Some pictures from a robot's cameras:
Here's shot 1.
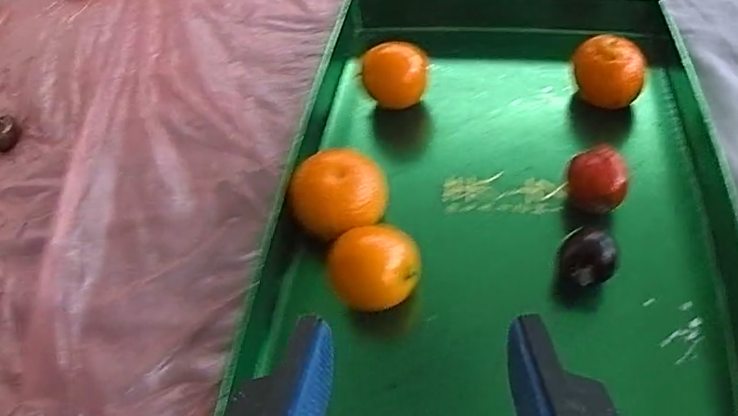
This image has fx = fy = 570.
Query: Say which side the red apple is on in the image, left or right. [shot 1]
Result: right
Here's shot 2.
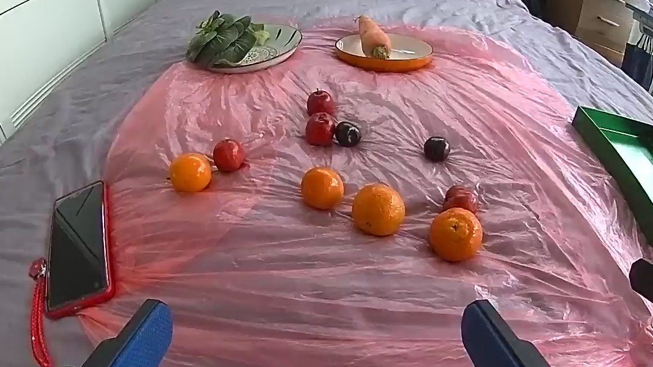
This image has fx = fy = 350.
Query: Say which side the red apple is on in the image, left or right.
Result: left
